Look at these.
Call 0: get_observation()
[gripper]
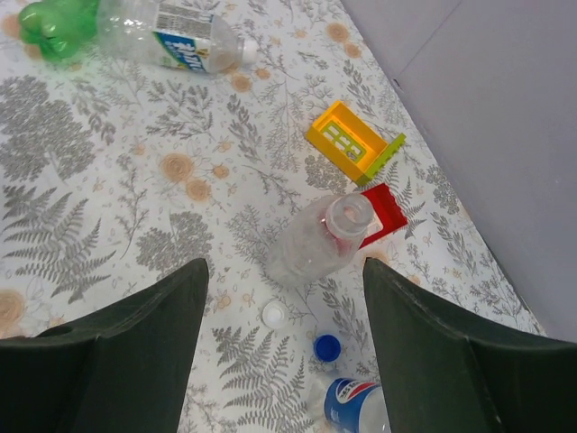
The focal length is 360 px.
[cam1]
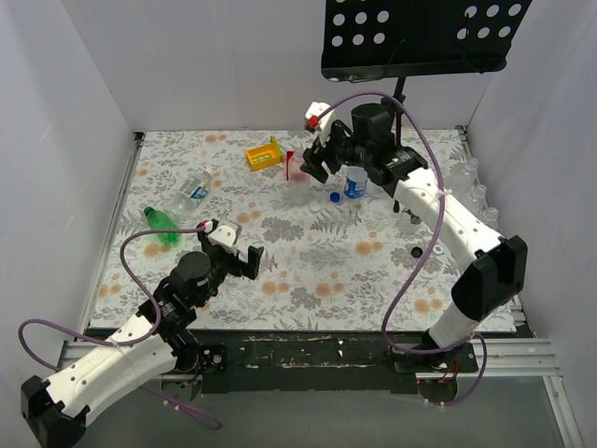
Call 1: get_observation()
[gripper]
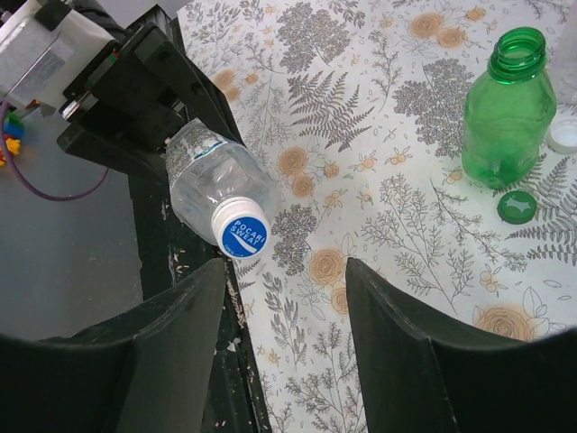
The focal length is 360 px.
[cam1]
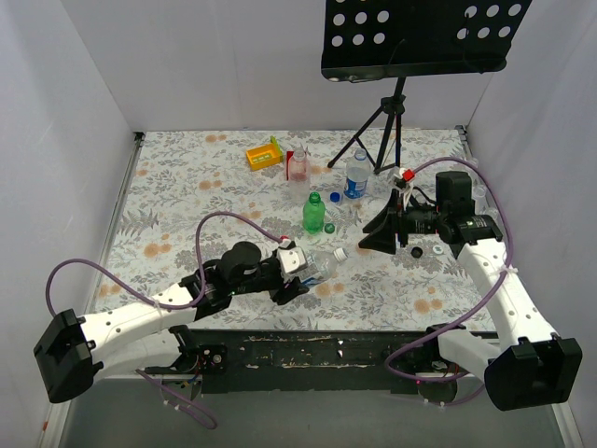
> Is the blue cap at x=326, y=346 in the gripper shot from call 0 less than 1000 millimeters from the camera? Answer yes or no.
yes
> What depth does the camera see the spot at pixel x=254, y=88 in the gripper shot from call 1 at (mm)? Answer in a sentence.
The camera is 527 millimeters from the spot at pixel x=254, y=88 in the gripper shot from call 1.
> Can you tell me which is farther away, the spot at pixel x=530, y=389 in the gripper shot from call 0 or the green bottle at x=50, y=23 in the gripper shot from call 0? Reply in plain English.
Probably the green bottle at x=50, y=23 in the gripper shot from call 0.
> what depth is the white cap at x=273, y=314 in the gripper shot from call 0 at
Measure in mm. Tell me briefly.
422 millimeters, roughly.
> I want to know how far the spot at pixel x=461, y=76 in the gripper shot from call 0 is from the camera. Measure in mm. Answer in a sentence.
I'd estimate 475 millimeters.
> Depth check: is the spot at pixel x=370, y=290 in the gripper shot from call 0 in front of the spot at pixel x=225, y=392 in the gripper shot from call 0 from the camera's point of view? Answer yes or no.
yes
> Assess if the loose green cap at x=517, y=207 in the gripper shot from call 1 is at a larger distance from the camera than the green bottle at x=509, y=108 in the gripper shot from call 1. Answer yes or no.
yes
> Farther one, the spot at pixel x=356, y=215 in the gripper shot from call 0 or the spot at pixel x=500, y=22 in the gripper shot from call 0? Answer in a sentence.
The spot at pixel x=500, y=22 in the gripper shot from call 0 is farther.
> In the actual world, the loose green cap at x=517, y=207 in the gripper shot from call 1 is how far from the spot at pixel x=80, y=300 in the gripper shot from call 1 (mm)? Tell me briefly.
Looks like 575 millimeters.
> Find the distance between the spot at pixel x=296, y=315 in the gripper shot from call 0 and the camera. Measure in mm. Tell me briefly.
Estimated at 428 millimeters.
